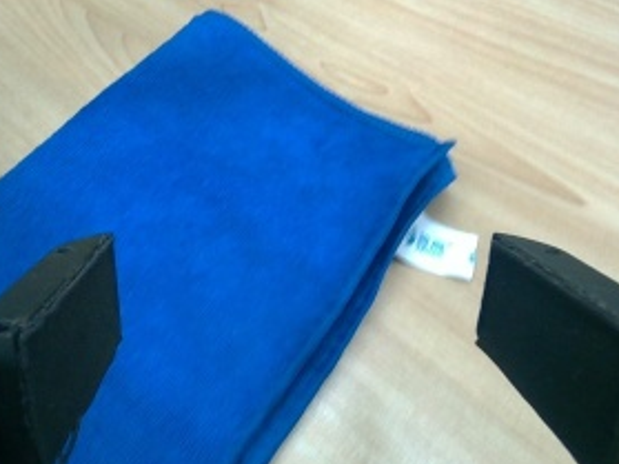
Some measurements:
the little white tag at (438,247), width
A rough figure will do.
3cm.
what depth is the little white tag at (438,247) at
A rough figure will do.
19cm.
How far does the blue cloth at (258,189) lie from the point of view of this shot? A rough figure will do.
20cm.
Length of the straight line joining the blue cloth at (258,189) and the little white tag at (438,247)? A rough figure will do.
8cm.
